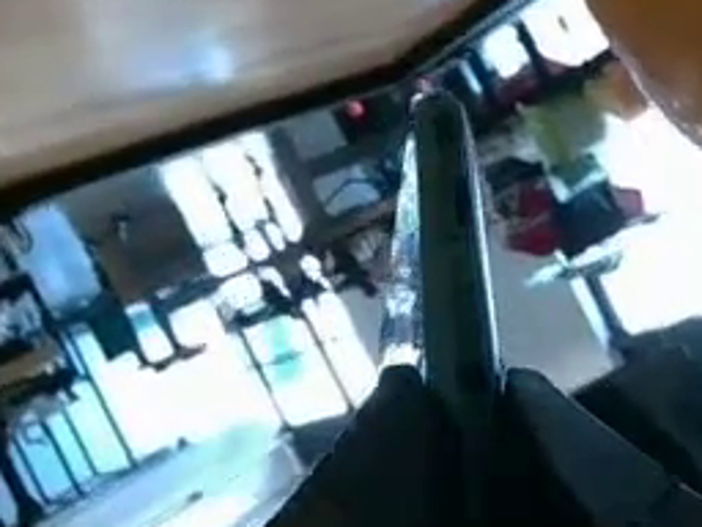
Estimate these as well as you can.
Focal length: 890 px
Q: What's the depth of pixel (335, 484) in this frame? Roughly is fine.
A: 7 cm
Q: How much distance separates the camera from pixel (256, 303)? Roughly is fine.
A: 364 cm
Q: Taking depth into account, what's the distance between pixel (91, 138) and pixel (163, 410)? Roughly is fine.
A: 313 cm
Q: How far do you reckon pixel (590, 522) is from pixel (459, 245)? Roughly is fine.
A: 5 cm
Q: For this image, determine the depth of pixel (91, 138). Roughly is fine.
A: 62 cm
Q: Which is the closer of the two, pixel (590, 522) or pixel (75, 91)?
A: pixel (590, 522)
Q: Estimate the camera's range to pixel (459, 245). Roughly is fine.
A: 11 cm
